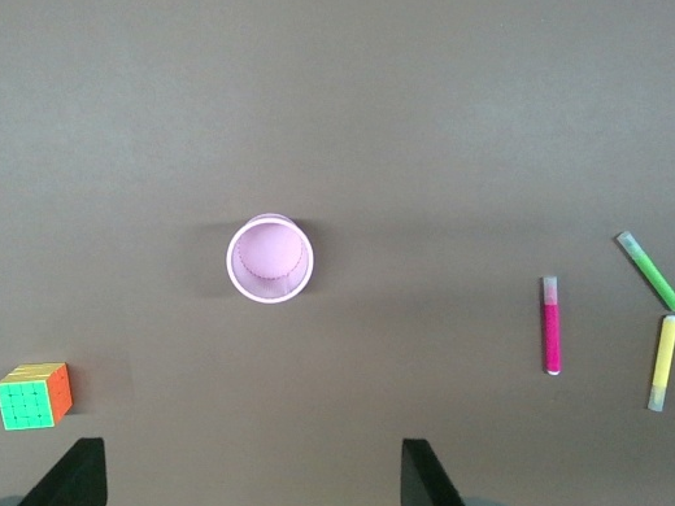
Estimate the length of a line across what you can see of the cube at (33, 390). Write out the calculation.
Actual span ≈ 7.6 cm
Edge pixels: (31, 365), (37, 427)
Span in pixels = √((37 − 31)² + (427 − 365)²) = 62 px
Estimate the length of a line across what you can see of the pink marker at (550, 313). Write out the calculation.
Actual span ≈ 13.0 cm
Edge pixels: (549, 276), (553, 374)
Span in pixels = √((553 − 549)² + (374 − 276)²) = 98 px
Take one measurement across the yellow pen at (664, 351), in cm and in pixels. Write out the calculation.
Actual span ≈ 13.2 cm
Edge pixels: (654, 410), (671, 316)
Span in pixels = √((671 − 654)² + (410 − 316)²) = 96 px
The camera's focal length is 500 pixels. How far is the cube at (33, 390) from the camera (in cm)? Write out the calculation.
Distance = focal length × actual span / span in pixels = 500 × 7.6 / 62 = 61.3 cm
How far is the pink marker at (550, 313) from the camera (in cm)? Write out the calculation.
Distance = focal length × actual span / span in pixels = 500 × 13.0 / 98 = 66.3 cm
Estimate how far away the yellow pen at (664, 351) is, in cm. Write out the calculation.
Distance = focal length × actual span / span in pixels = 500 × 13.2 / 96 = 68.8 cm
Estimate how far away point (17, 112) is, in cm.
57.7
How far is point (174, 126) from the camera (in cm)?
58.6
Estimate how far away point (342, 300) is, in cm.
63.4
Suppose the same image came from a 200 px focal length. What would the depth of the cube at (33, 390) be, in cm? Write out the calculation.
Distance = focal length × actual span / span in pixels = 200 × 7.6 / 62 = 24.5 cm
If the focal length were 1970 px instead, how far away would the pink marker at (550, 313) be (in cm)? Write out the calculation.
Distance = focal length × actual span / span in pixels = 1970 × 13.0 / 98 = 261.3 cm
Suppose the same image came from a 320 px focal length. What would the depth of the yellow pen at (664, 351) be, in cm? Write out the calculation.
Distance = focal length × actual span / span in pixels = 320 × 13.2 / 96 = 44.0 cm
